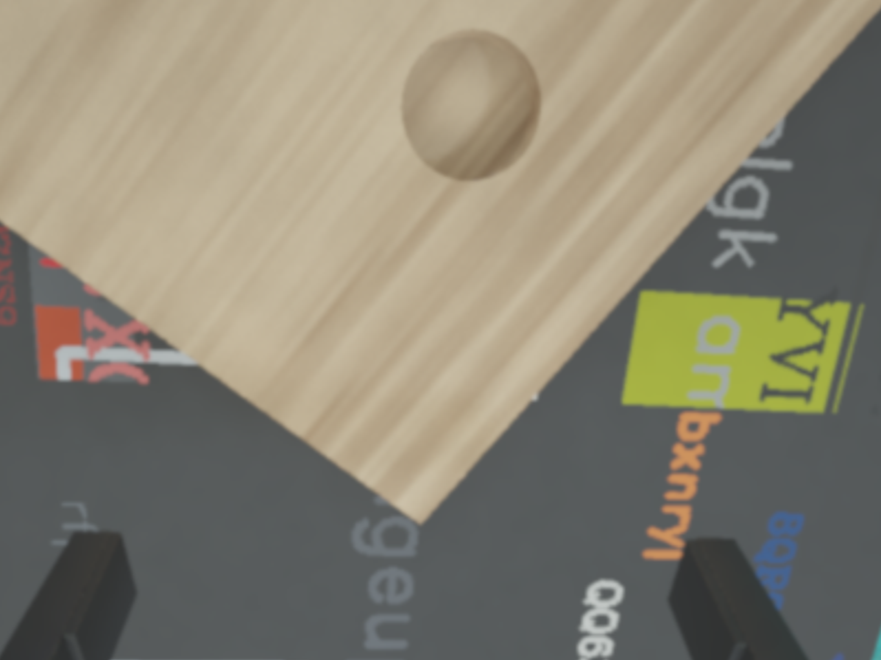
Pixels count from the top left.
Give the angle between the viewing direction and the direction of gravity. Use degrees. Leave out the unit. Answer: 15
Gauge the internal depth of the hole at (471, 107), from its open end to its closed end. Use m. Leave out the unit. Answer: 0.01
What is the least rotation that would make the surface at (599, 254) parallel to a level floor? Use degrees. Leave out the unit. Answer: 0
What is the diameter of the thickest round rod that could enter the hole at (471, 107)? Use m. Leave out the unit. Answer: 0.03
